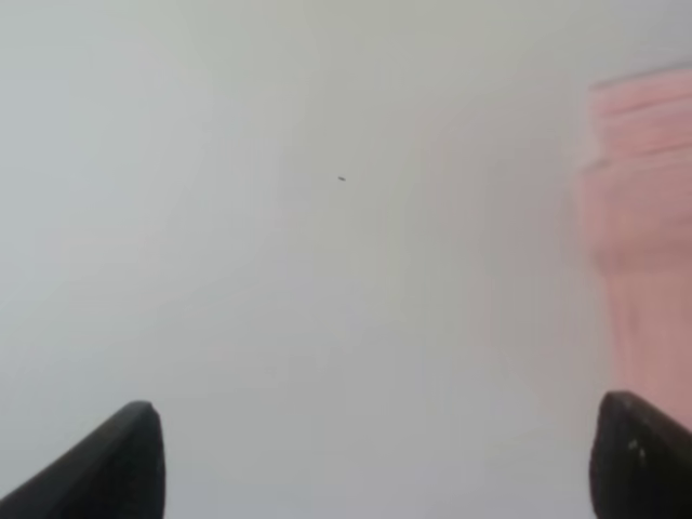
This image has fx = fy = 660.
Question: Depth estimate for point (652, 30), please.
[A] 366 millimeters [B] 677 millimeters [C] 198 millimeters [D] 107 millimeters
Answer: [C]

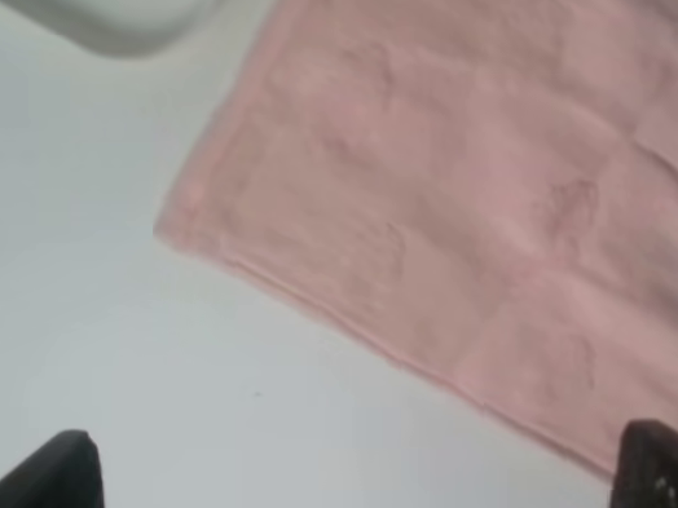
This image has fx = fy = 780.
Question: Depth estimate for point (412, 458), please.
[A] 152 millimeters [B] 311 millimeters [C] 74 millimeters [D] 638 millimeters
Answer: [B]

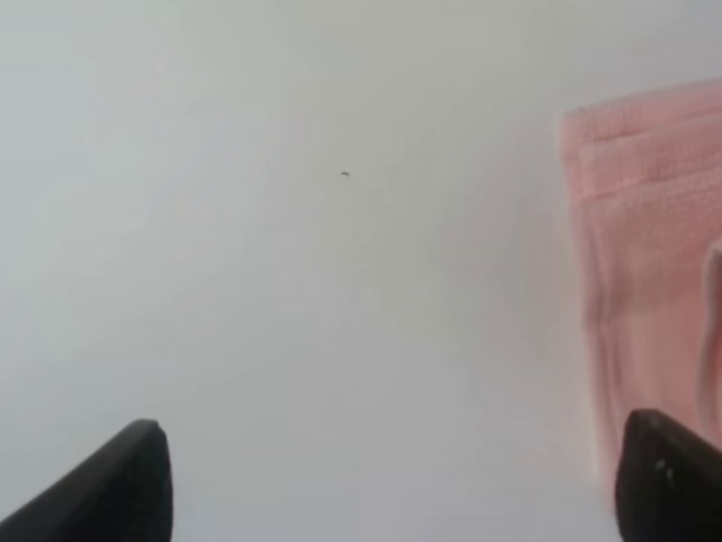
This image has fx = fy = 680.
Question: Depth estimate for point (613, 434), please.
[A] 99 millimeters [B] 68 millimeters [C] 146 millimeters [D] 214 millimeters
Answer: [D]

